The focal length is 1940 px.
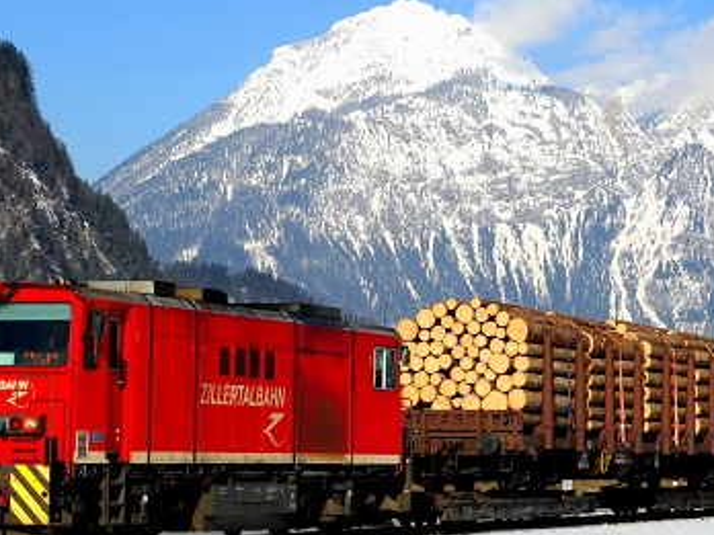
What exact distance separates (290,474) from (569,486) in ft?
31.6

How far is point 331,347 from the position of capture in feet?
108

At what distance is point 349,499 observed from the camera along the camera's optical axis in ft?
109

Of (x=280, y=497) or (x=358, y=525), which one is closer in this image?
(x=280, y=497)

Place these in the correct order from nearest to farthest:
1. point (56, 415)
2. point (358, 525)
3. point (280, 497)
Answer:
point (56, 415)
point (280, 497)
point (358, 525)

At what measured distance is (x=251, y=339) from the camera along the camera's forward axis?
3029 centimetres

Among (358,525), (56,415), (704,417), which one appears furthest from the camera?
(704,417)

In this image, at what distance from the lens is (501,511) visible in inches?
1423

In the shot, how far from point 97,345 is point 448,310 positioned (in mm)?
12500

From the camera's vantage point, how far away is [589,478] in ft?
131

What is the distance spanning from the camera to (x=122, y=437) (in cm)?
2648

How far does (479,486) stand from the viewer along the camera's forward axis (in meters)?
36.6

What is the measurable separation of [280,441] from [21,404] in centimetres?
636

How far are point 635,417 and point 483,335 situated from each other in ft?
18.9

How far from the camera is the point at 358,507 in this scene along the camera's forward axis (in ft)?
110

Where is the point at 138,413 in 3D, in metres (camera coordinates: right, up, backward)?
(-3.02, -2.01, -26.85)

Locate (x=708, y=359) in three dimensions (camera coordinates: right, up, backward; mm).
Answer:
(8231, -2161, -45393)

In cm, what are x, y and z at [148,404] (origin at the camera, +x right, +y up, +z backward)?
(-291, -192, -2713)

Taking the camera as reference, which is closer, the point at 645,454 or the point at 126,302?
the point at 126,302

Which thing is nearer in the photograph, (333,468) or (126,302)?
(126,302)

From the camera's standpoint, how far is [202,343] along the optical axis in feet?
94.4

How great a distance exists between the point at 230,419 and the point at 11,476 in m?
5.03

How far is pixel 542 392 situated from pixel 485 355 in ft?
4.22
